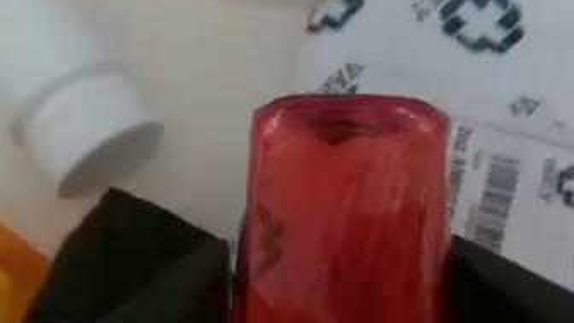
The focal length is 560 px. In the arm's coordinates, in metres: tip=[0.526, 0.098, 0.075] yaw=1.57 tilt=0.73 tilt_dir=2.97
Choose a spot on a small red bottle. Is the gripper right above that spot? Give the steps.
Small red bottle: at (337, 270)
Where the gripper would land: (328, 253)
Error right in the image ~ -0.004 m
Error up in the image ~ -0.007 m
Image right, in the arm's axes = (cos(yaw), sin(yaw)) = (cos(1.57), sin(1.57)) = (0.001, 1.000)
Image up, in the arm's axes = (-sin(yaw), cos(yaw)) = (-1.000, 0.001)
Move = error right * image right + error up * image up = -0.004 * (0.001, 1.000) + (-0.007) * (-1.000, 0.001) = (0.007, -0.004) m
Target = tip + move = (0.526, 0.098) + (0.007, -0.004) = (0.533, 0.094) m
Distance to move = sqrt(0.007**2 + (-0.004)**2) = 0.008 m
Lined up (within 0.02 m)? 0.008 < 0.02, so yes
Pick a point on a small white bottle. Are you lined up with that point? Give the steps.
Small white bottle: at (43, 67)
Where the gripper would land: (328, 253)
Error right in the image ~ -0.084 m
Error up in the image ~ 0.080 m
Image right, in the arm's axes = (cos(yaw), sin(yaw)) = (cos(1.57), sin(1.57)) = (0.001, 1.000)
Image up, in the arm's axes = (-sin(yaw), cos(yaw)) = (-1.000, 0.001)
Move = error right * image right + error up * image up = -0.084 * (0.001, 1.000) + 0.080 * (-1.000, 0.001) = (-0.080, -0.084) m
Target = tip + move = (0.526, 0.098) + (-0.080, -0.084) = (0.446, 0.014) m
Distance to move = sqrt((-0.080)**2 + (-0.084)**2) = 0.116 m
Lined up (within 0.02 m)? 0.116 >= 0.02, so no
